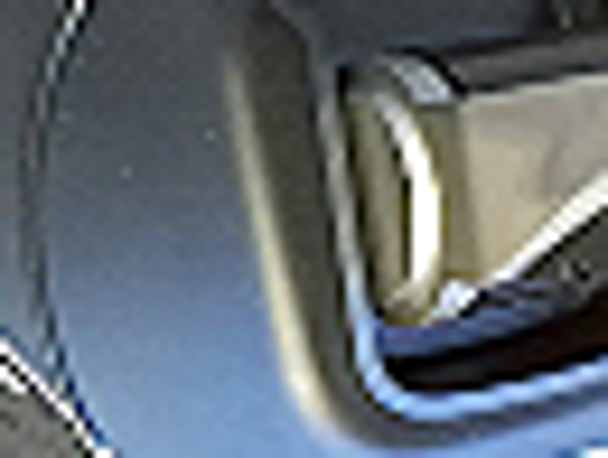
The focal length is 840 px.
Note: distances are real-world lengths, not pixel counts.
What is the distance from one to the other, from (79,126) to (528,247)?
8.26 inches

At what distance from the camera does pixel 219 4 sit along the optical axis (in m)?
0.428

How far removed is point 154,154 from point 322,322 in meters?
0.116

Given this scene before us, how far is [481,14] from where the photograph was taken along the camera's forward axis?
1.700ft

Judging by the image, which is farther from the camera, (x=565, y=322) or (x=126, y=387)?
(x=565, y=322)

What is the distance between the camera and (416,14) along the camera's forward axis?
50.1cm

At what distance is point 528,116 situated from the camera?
316 mm

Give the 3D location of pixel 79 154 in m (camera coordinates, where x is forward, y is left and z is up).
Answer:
(0.393, 0.108, 0.036)

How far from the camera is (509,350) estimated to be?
1.554 ft

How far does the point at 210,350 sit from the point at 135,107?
124mm

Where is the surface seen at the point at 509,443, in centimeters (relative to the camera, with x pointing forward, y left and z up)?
(45.9, -10.8, -11.5)

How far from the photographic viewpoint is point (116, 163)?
0.399m

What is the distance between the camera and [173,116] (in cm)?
41.1

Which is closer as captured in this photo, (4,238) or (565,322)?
(4,238)

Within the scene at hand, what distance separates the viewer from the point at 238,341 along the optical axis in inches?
16.09

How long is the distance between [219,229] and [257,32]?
0.330 ft

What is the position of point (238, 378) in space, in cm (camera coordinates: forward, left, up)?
(40.8, 3.3, -7.3)

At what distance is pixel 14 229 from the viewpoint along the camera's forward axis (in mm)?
379

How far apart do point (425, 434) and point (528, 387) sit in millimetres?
58
